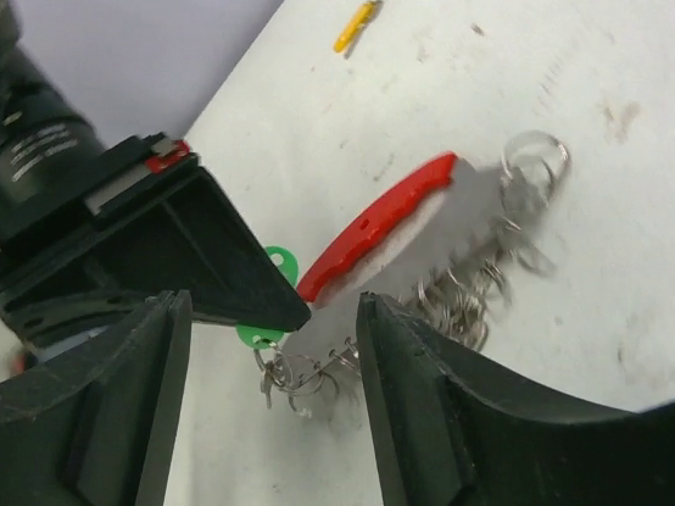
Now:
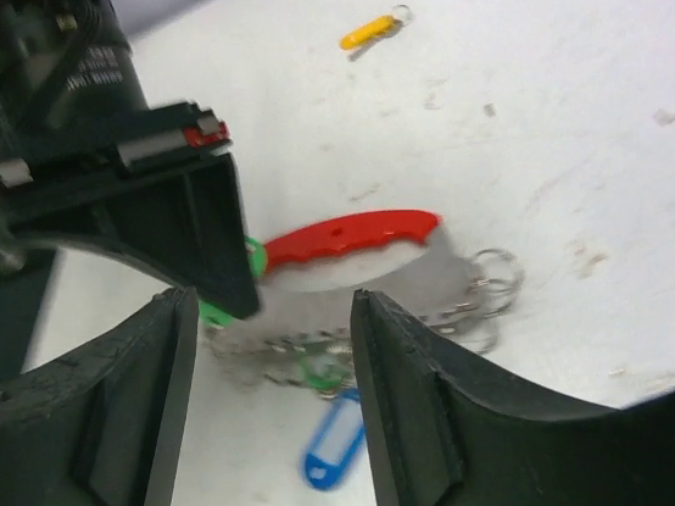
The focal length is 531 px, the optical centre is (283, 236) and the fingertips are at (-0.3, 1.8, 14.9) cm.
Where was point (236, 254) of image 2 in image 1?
[255, 262]
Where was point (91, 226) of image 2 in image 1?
[89, 283]
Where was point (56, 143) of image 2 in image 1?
[19, 216]
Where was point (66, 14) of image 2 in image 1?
[14, 113]
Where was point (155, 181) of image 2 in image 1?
[134, 218]
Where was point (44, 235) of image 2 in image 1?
[42, 306]
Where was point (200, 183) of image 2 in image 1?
[192, 208]
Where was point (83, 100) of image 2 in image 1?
[41, 174]
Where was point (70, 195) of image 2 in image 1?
[53, 260]
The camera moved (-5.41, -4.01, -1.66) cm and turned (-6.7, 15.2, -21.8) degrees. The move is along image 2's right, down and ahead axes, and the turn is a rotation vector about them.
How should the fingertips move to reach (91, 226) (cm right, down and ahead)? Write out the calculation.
Match in image 1: (89, 283)
Lens distortion: small
With the camera's turn undone = (89, 283) rotated by (6.7, -15.2, 21.8) degrees = (-82, 108)
Shift in x = -82 - 91 = -173 px
Pixels from centre = -82 - 283 = -365 px
Depth = (focal length * move right - pixels from centre * move ahead) / shift = (531 * (-5.41) - (-365) * (-1.66)) / (-173) = (-2872.71 - 605.9) / (-173) = -3478.61 / (-173) = 20.1 cm
Right of the camera = (x - centre x) * depth / focal length = (91 - 283) * 20.1 / 531 = -7.3 cm
Down from the camera = (y - centre y) * depth / focal length = (226 - 236) * 20.1 / 531 = -0.4 cm
From the fingertips = (right, down, depth) - fingertips = (-7.3, -0.4, 20.1) - (-0.3, 1.8, 14.9) = (-7.0, -2.2, 5.2) cm
Between the fingers? no
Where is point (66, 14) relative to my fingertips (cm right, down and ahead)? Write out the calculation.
Match in image 1: (14, 113)
Lens distortion: small
With the camera's turn undone = (14, 113) rotated by (6.7, -15.2, 21.8) degrees = (-112, -130)
Shift in x = -112 - 66 = -178 px
Pixels from centre = -112 - 283 = -395 px
Depth = (focal length * move right - pixels from centre * move ahead) / shift = (531 * (-5.41) - (-395) * (-1.66)) / (-178) = (-2872.71 - 655.7) / (-178) = -3528.41 / (-178) = 19.8 cm
Right of the camera ~ -8.2 cm
Down from the camera ~ -8.4 cm
From the fingertips = (right, down, depth) - fingertips = (-8.2, -8.4, 19.8) - (-0.3, 1.8, 14.9) = (-7.9, -10.2, 4.9) cm
Between the fingers? no
